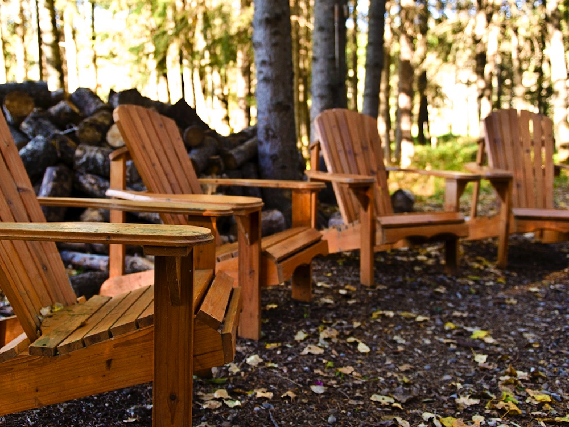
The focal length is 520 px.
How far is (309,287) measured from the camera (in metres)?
3.39

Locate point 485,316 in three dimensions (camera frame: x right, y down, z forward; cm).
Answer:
(122, 63, 329)

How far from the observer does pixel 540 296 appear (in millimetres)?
3677

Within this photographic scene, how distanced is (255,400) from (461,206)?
21.0 feet

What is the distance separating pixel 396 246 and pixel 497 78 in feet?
56.4

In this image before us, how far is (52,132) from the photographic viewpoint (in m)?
4.18

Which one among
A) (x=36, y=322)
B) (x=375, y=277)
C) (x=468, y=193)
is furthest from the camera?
(x=468, y=193)

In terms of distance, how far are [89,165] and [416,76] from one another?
1593cm

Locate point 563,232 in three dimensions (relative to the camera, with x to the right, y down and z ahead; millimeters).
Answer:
(2098, 140, 4126)

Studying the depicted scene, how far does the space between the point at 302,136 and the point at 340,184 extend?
10929 mm

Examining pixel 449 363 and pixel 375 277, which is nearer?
pixel 449 363

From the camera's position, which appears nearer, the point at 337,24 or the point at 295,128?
the point at 295,128

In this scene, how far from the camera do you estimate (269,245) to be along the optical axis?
2945 mm

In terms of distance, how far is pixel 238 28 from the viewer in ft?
29.2

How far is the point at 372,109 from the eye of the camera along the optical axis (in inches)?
299

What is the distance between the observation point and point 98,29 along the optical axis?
16.7 meters

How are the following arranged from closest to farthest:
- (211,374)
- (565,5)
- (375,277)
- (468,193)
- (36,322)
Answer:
1. (36,322)
2. (211,374)
3. (375,277)
4. (468,193)
5. (565,5)

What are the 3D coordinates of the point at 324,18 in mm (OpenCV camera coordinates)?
(427, -2106, 5706)

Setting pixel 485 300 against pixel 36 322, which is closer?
pixel 36 322

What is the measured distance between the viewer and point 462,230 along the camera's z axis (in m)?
3.92

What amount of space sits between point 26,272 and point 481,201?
781cm

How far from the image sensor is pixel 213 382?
227 centimetres

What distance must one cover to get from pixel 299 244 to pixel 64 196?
2052 mm
